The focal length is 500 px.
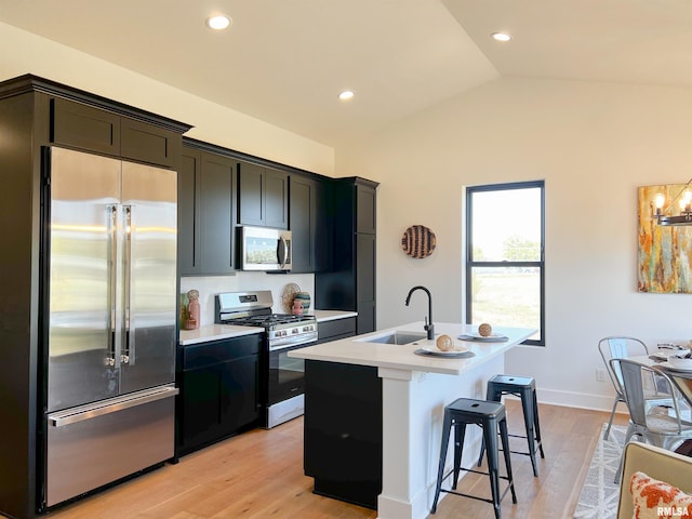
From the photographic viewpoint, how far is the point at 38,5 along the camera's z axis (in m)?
3.02

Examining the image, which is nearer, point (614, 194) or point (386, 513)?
point (386, 513)

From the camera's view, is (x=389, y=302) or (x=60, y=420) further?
(x=389, y=302)

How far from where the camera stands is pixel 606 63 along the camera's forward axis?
4320 millimetres

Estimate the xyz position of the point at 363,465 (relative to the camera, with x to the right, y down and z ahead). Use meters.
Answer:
(0.10, 1.17, 2.86)

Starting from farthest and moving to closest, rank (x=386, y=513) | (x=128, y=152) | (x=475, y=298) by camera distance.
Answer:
(x=475, y=298)
(x=128, y=152)
(x=386, y=513)

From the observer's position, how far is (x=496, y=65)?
16.5ft

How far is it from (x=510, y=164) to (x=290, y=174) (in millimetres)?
2362

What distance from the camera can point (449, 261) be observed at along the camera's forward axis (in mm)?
5750

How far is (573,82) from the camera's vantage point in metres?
5.04

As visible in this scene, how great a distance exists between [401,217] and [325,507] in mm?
3801

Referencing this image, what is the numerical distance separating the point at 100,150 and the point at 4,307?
1039 mm

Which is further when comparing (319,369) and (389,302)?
(389,302)

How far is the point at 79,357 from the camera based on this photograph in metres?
2.88

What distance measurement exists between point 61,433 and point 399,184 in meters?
4.40

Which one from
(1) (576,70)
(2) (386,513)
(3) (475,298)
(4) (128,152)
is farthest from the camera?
(3) (475,298)

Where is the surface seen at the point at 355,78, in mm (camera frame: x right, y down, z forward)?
(89, -1750, 4863)

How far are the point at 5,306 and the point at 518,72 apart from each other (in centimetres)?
488

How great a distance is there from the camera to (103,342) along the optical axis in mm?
3000

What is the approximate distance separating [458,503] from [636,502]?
5.78ft

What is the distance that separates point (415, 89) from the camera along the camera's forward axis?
5344 mm

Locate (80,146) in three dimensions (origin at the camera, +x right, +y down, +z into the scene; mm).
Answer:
(-1537, -654, 2914)

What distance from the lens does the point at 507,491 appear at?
3.04 metres
